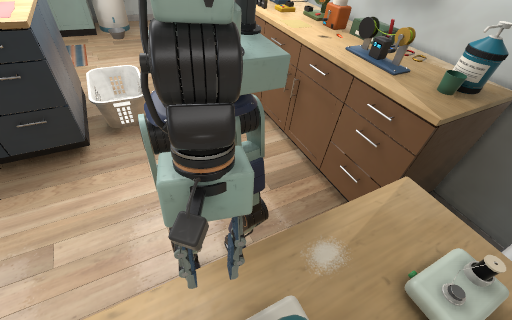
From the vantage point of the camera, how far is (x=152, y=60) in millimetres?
177

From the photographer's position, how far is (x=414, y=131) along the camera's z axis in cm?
104.5

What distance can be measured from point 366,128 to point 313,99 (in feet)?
1.393

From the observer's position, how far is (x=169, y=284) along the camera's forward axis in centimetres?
44.0

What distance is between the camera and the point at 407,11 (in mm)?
1518

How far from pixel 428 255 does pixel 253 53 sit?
56.1 cm

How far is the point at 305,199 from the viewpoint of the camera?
5.340ft

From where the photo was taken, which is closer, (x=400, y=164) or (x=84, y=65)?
(x=400, y=164)

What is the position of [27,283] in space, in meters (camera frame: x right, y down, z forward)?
(-1.031, 0.557, 1.138)

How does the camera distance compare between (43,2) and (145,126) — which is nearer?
(145,126)

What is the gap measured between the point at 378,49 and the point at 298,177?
0.900 meters

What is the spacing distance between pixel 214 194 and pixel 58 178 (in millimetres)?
1789

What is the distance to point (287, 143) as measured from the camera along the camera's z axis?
6.654 feet

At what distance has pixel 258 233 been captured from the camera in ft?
4.662

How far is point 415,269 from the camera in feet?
1.641

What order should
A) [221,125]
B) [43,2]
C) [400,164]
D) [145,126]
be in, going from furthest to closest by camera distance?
[43,2], [400,164], [145,126], [221,125]

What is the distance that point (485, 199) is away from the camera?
1417 millimetres

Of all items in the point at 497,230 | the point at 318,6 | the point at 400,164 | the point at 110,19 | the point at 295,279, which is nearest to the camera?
the point at 295,279

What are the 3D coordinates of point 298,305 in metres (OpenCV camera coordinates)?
(0.063, 0.216, 0.375)

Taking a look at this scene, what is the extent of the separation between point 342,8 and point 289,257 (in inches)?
63.70

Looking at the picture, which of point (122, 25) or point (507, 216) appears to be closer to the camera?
point (507, 216)

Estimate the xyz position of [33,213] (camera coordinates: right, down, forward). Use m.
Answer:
(-1.226, 0.295, 1.389)

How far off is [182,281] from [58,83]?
154.6cm
